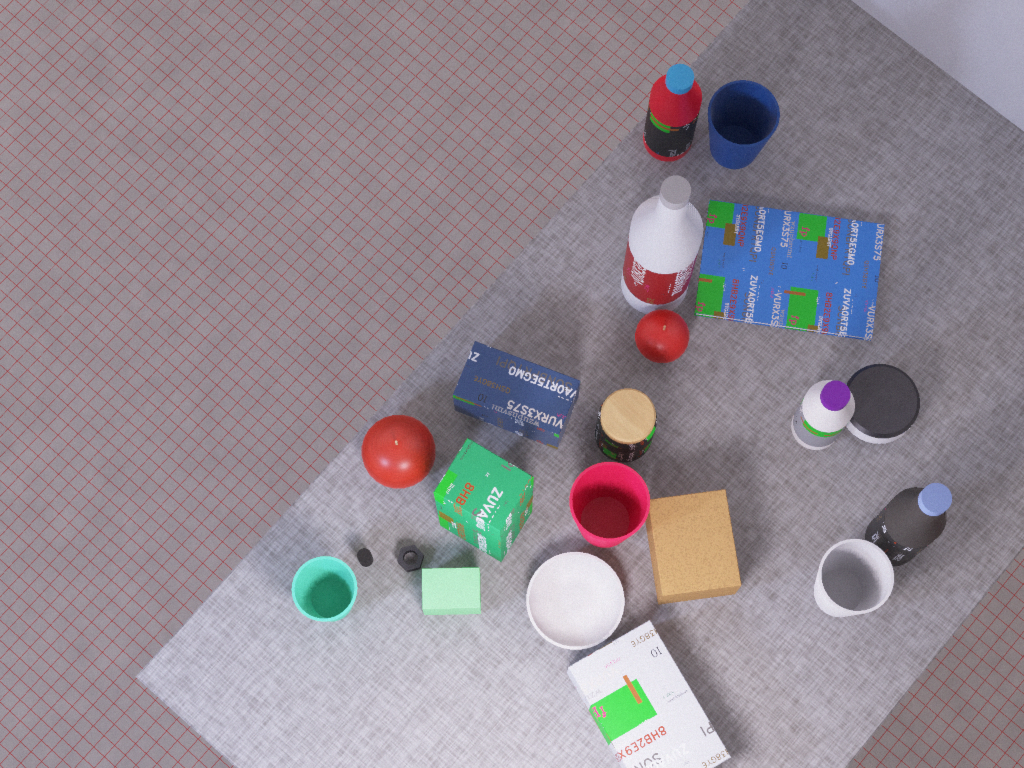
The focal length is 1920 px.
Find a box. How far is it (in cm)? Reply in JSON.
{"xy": [516, 395], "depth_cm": 207.4}
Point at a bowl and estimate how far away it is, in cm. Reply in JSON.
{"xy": [575, 600], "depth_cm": 208.7}
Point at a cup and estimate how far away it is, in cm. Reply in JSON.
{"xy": [609, 503], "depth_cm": 211.4}
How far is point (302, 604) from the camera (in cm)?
203.3
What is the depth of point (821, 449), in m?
2.133
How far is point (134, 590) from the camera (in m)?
2.889
